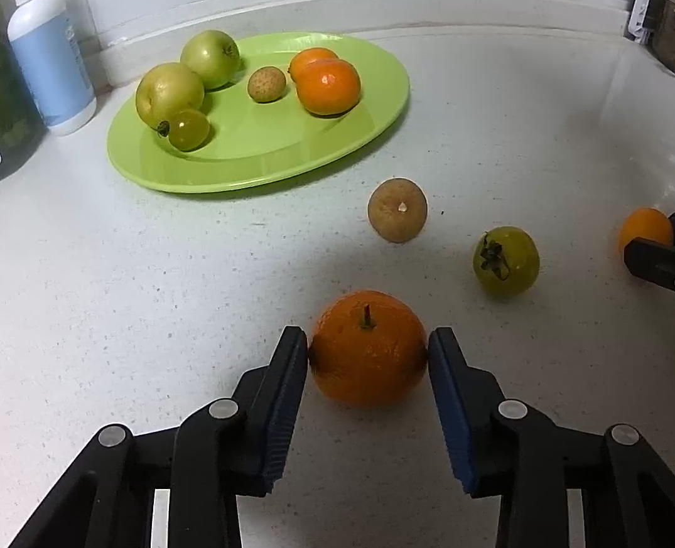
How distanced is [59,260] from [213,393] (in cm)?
13.9

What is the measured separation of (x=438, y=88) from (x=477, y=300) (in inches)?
7.55

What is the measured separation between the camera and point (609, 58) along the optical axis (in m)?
0.328

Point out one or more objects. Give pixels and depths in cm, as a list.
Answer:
- white countertop [58,315]: 16.9 cm

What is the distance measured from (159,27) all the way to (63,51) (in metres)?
0.114

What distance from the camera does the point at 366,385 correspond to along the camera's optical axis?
0.374 feet

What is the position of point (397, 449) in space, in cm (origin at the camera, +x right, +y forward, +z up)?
(2.0, 12.8, -6.3)

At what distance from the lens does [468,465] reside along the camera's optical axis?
70mm

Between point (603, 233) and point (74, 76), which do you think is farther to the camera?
point (74, 76)

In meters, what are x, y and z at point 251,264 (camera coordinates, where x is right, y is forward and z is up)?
(-0.041, 0.180, 0.004)

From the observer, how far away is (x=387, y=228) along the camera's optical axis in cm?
16.9

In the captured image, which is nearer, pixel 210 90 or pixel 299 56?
pixel 299 56

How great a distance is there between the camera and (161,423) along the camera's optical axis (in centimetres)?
13.7

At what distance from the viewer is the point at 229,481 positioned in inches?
2.65

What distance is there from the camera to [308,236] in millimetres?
188

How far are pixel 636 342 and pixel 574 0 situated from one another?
48.9 centimetres

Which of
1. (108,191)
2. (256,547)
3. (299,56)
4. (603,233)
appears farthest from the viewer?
(299,56)

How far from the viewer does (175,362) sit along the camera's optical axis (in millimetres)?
152
